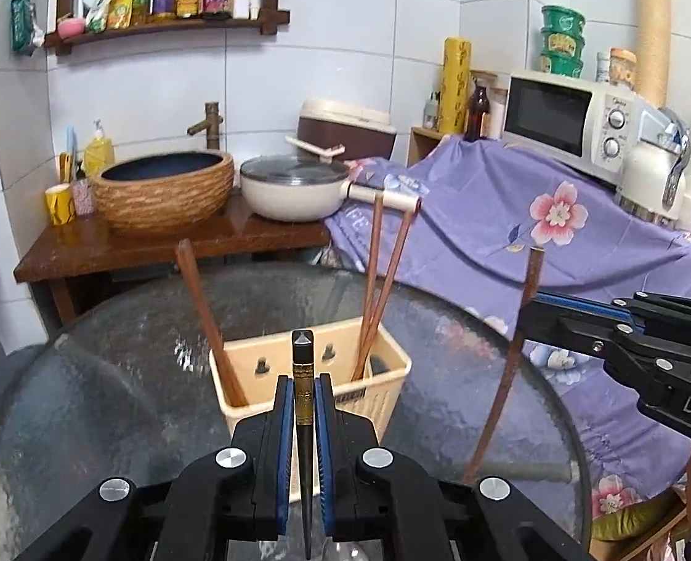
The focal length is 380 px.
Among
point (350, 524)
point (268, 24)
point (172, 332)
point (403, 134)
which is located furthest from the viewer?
point (403, 134)

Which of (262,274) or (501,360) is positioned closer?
(501,360)

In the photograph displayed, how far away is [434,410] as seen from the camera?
0.45m

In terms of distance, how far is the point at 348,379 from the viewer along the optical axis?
0.35 meters

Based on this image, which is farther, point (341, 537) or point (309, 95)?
point (309, 95)

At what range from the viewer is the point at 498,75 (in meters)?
1.09

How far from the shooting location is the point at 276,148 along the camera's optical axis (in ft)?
4.03

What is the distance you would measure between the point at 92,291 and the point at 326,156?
728 mm

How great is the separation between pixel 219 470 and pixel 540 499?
411 millimetres

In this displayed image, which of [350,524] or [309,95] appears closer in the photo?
[350,524]

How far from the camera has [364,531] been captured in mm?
66

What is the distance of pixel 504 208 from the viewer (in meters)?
0.95

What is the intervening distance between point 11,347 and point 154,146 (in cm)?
78.1

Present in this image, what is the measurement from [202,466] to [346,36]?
137.2 centimetres

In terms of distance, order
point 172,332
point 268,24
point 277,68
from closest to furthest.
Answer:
point 172,332 < point 268,24 < point 277,68

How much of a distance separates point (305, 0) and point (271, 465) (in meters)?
1.34

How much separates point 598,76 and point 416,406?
115.9 centimetres

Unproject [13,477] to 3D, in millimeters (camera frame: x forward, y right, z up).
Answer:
(255, -366, -224)

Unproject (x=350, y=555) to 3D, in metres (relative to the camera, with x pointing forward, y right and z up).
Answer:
(0.258, 0.010, -0.231)

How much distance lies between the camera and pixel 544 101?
0.90m

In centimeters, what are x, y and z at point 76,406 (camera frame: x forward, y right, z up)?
(37.2, -33.8, -16.1)

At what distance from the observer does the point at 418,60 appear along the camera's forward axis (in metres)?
1.25

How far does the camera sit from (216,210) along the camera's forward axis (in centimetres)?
91.1
